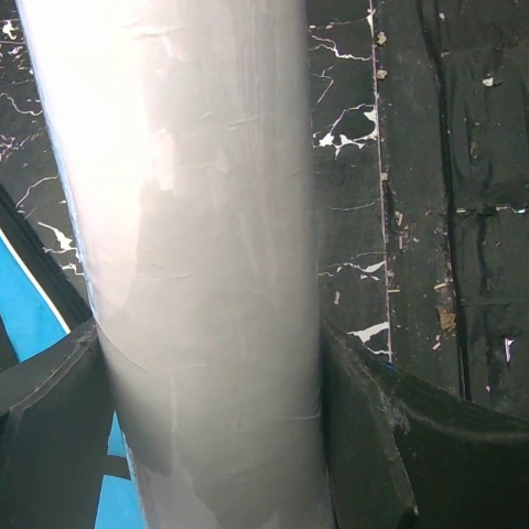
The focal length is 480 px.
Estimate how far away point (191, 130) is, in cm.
8.5
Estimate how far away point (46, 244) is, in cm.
33.6
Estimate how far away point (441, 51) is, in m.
0.284
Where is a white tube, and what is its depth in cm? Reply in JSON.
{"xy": [172, 76], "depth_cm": 8.2}
